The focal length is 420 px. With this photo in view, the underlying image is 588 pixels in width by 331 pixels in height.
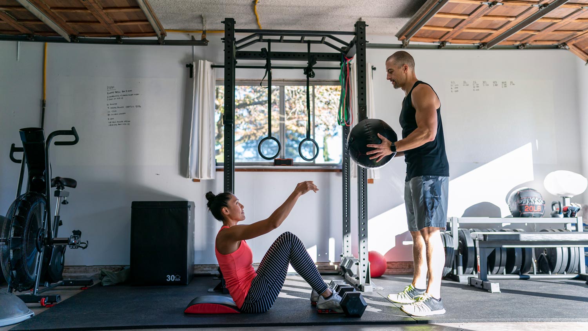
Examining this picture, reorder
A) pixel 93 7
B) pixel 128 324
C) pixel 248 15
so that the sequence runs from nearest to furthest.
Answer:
1. pixel 128 324
2. pixel 93 7
3. pixel 248 15

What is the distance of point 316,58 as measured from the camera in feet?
14.1

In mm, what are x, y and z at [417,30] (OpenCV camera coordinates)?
(1269, -1386, 4301)

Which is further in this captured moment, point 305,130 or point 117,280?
point 305,130

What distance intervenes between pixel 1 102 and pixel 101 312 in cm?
304

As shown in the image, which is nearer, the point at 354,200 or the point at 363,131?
the point at 363,131

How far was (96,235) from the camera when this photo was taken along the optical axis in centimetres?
457

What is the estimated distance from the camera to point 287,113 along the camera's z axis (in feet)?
16.1

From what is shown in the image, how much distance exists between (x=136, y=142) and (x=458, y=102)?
374 centimetres

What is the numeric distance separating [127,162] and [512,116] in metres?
4.50

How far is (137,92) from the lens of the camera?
186 inches

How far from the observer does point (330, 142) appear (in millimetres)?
4902

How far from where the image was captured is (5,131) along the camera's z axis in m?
4.61

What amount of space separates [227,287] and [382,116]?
2951 mm

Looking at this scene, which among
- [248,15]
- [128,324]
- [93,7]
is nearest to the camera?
[128,324]

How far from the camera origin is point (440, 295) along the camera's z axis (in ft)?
9.62

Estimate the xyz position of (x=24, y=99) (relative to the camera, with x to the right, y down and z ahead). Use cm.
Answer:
(-298, -73, 464)

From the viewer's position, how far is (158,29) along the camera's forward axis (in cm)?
436

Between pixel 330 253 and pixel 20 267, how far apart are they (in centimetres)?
294

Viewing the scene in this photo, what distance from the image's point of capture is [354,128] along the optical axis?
301 cm

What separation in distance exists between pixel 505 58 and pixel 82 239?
529 cm

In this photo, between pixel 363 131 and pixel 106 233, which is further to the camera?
pixel 106 233

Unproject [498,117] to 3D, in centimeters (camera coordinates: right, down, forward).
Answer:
(242, -57, 497)
